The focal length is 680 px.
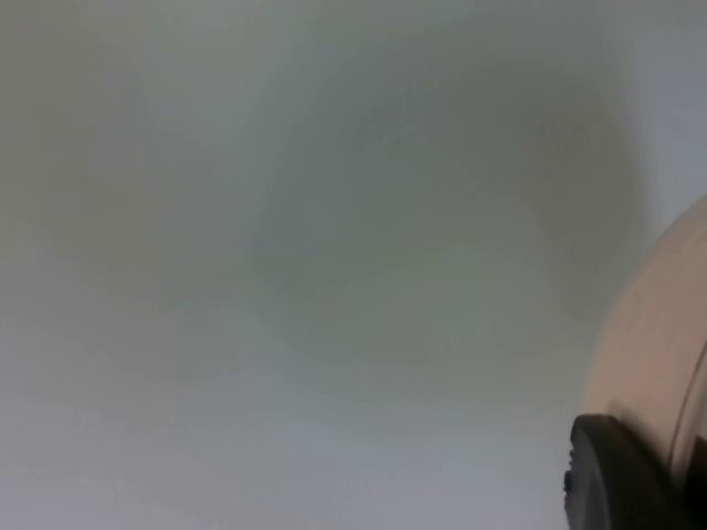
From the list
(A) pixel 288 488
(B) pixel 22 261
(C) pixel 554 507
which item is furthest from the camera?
(C) pixel 554 507

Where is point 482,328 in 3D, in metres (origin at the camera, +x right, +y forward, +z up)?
(0.045, 0.246, -0.019)

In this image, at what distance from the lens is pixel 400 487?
0.24m

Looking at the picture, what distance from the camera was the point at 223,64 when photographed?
0.22 metres

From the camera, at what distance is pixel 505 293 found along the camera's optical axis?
247 mm

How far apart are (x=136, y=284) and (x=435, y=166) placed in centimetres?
10.9

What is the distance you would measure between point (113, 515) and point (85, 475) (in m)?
0.02

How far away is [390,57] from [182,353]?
0.12 meters

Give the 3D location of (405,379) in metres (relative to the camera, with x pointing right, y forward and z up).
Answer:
(0.017, 0.242, -0.037)

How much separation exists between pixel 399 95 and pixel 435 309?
76mm

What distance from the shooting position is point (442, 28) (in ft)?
0.77

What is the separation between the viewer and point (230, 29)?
0.725 ft

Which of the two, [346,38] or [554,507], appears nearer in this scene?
[346,38]

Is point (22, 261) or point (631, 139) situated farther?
point (631, 139)

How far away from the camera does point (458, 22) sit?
0.24 meters

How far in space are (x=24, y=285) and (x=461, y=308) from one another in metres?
0.14

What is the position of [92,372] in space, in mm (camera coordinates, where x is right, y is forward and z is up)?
(-85, 219, -31)

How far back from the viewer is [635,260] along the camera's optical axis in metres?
0.26

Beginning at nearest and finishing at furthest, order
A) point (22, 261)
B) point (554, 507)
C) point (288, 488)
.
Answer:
point (22, 261) → point (288, 488) → point (554, 507)

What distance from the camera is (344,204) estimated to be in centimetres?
23.3

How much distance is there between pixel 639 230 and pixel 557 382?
0.213ft

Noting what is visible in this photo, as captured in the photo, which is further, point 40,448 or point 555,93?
point 555,93

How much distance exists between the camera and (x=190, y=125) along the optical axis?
0.22 meters
